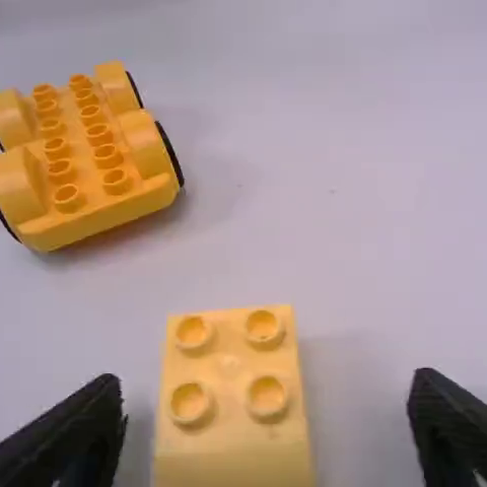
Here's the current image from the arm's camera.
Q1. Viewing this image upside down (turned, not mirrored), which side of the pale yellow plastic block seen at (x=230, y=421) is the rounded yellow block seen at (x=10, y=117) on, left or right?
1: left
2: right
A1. 2

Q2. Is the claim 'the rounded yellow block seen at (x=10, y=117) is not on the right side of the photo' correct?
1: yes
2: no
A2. 1

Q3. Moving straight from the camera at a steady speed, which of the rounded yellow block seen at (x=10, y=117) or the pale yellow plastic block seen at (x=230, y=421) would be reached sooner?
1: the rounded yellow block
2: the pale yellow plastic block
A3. 2

